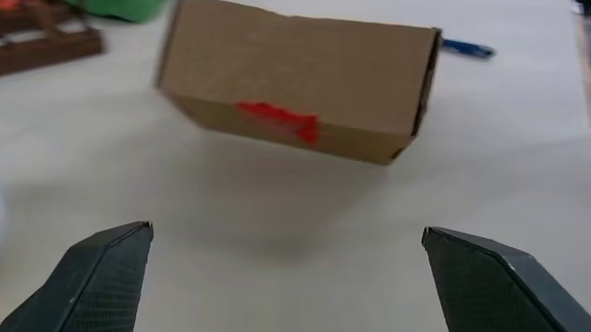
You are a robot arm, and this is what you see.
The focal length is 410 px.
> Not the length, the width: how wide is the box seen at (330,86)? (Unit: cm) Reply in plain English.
Edge to edge, the box seen at (330,86) spans 7.5 centimeters.
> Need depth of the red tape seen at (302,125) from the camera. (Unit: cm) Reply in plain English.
The red tape seen at (302,125) sits 22.6 centimeters from the camera.
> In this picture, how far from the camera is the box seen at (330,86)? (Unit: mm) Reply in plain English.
The distance from the camera to the box seen at (330,86) is 213 millimeters.
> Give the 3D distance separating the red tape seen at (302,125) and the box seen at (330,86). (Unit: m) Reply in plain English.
From the red tape seen at (302,125) to the box seen at (330,86) it is 0.026 meters.
